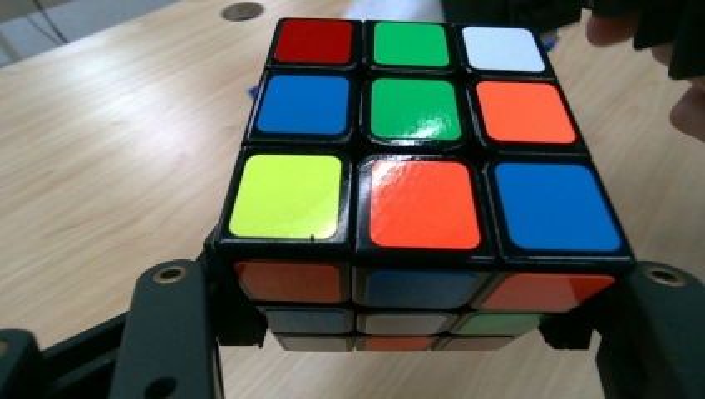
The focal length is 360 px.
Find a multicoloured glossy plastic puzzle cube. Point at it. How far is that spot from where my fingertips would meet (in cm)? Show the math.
Where the fingertips would meet: at (384, 205), depth ≈ 11.2 cm
Multicoloured glossy plastic puzzle cube: at (419, 230), depth ≈ 5.8 cm
Ahead = object depth - fingertip depth = 5.8 - 11.2 = -5.4 cm
Right of the fingertips ≈ 0.1 cm
Down from the fingertips ≈ 0.3 cm
Total distance = √(ahead² + right² + down²) = √((-5.4)² + 0.1² + 0.3²) = 5.4 cm
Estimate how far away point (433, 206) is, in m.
0.060
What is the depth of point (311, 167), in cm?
6.5
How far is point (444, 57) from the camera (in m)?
0.079
